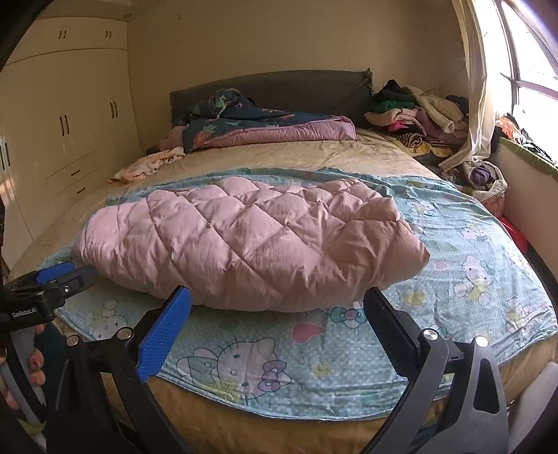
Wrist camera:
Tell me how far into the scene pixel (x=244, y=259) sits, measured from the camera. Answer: 22 centimetres
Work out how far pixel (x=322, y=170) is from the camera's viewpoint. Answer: 67 centimetres
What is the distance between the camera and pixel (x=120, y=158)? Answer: 203 centimetres
